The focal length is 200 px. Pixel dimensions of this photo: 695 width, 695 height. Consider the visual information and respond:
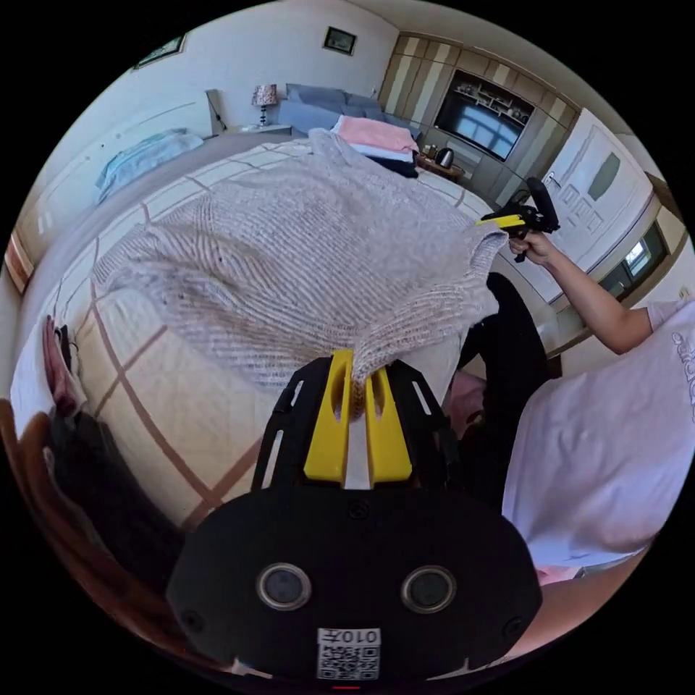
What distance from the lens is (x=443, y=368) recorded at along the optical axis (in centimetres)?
25.3

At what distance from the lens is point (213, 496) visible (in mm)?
141

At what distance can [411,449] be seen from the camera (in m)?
0.068

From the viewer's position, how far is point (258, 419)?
7.29 inches

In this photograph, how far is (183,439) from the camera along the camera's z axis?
156mm

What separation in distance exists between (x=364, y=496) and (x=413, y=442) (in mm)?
30

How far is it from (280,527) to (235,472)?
164 millimetres

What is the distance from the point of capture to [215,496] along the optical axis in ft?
0.467

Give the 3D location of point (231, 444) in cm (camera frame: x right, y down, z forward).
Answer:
(-11.8, 8.8, 16.9)

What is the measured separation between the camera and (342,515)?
45mm

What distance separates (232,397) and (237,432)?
0.119 feet

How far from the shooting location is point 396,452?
0.069 metres

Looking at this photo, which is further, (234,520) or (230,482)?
(230,482)

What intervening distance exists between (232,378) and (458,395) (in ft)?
2.124

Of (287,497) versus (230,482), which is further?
(230,482)

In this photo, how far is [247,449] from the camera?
0.170 meters

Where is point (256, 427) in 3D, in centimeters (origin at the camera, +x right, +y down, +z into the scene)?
(-9.3, 7.2, 18.2)

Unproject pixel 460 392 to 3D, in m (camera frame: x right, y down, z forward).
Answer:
(0.366, 0.124, 0.609)

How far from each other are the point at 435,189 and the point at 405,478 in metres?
0.886

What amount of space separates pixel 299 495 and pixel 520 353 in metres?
0.591

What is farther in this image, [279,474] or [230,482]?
[230,482]
